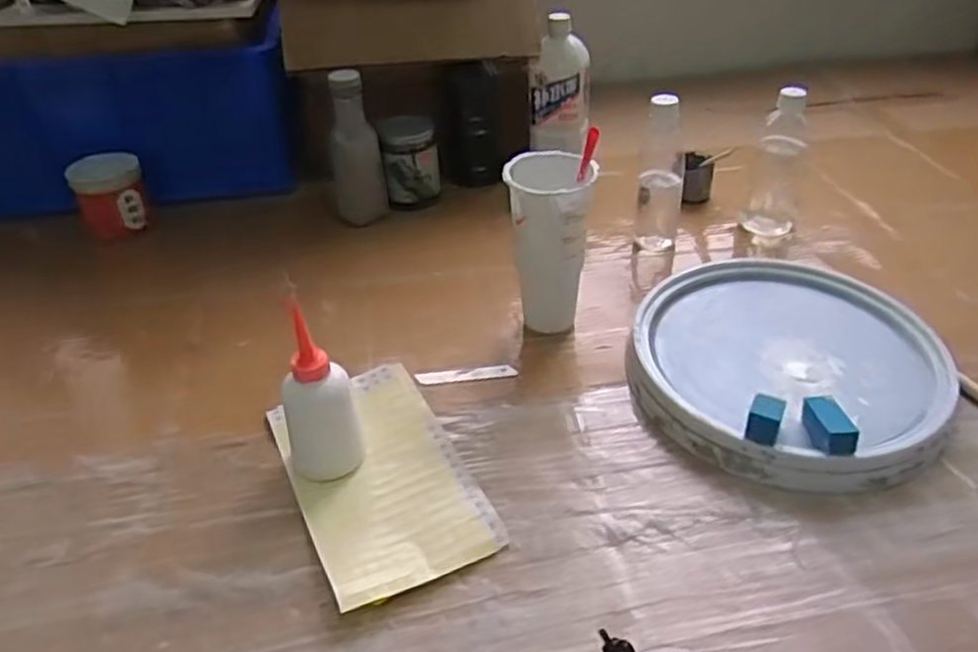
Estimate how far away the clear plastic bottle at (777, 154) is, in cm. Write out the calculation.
Edge pixels: (801, 86), (761, 241)
Physical size: about 20.6 cm
Size in the image = sqrt((801 - 761)^2 + (241 - 86)^2) = 160 px
Focal length: about 730 px
Distance from the camera = focal length * physical size / size in the image = 730 * 20.6 / 160 = 94.0 cm
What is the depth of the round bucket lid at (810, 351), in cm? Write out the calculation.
Edge pixels: (629, 334), (956, 417)
Physical size: about 33.5 cm
Size in the image = sqrt((956 - 629)^2 + (417 - 334)^2) = 337 px
Distance from the camera = focal length * physical size / size in the image = 730 * 33.5 / 337 = 72.6 cm
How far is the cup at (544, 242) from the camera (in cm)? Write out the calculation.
Edge pixels: (556, 150), (527, 329)
Physical size: about 18.7 cm
Size in the image = sqrt((556 - 527)^2 + (329 - 150)^2) = 181 px
Distance from the camera = focal length * physical size / size in the image = 730 * 18.7 / 181 = 75.4 cm
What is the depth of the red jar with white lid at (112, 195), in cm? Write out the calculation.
Edge pixels: (98, 153), (119, 237)
Physical size: about 11.4 cm
Size in the image = sqrt((119 - 98)^2 + (237 - 153)^2) = 87 px
Distance from the camera = focal length * physical size / size in the image = 730 * 11.4 / 87 = 95.7 cm
